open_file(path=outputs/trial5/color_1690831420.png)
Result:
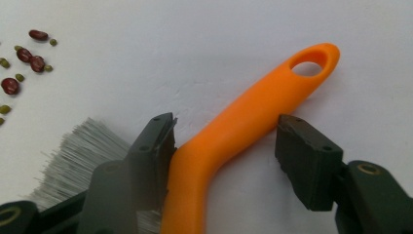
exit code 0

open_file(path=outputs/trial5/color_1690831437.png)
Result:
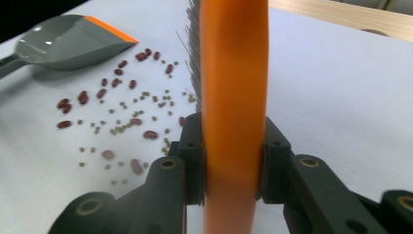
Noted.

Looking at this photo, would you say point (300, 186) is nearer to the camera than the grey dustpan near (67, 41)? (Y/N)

Y

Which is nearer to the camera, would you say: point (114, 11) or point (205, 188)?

point (205, 188)

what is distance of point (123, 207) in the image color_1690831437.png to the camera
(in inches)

2.4 inches

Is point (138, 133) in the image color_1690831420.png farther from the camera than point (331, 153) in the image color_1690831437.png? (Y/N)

N

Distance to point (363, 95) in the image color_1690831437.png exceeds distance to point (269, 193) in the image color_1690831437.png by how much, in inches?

5.6 inches

